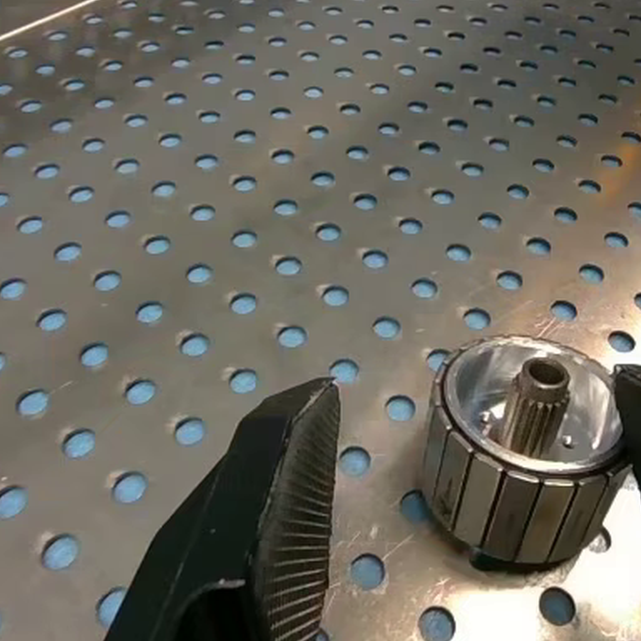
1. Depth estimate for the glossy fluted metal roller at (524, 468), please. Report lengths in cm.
10.6 cm
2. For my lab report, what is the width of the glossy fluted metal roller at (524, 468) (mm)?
34 mm
